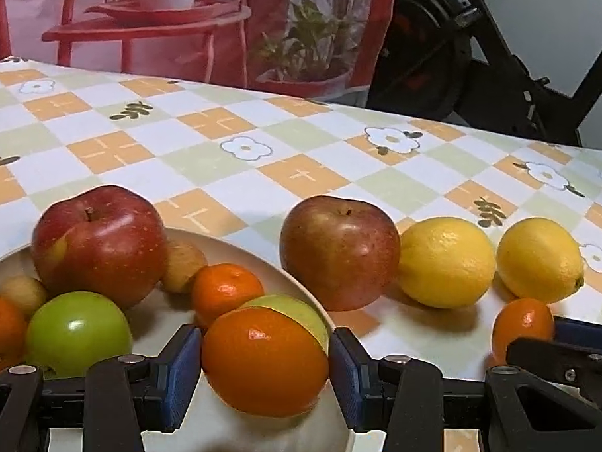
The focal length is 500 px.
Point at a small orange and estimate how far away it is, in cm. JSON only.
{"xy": [266, 366], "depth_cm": 13.7}
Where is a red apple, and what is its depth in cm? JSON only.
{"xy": [100, 240], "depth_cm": 21.0}
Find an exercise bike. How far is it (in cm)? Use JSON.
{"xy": [428, 70], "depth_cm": 134.8}
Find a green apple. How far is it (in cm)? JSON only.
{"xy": [79, 329], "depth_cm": 18.3}
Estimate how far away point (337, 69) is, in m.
1.272
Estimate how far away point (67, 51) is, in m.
0.781
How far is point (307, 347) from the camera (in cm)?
14.3
